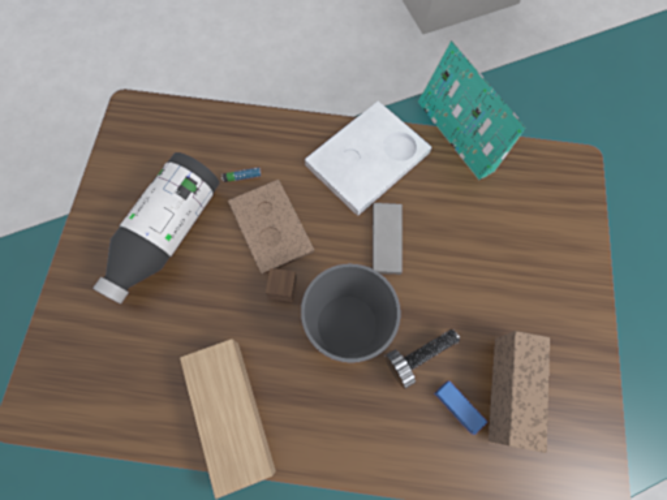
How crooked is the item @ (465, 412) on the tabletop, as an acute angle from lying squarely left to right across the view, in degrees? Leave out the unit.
48
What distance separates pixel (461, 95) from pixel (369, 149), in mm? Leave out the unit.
120
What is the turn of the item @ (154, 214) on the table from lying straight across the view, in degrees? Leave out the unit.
63
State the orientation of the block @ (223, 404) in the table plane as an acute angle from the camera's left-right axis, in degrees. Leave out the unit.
70
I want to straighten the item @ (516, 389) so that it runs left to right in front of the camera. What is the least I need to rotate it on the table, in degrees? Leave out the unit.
79
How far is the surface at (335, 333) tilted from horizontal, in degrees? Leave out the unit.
0
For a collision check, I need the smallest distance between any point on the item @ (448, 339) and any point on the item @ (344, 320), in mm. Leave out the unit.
11
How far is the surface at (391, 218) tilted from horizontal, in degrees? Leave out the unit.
0
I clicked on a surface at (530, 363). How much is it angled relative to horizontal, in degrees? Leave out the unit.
0
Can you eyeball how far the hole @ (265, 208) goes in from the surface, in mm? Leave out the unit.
4
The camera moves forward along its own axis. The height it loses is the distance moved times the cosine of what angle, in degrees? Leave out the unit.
19
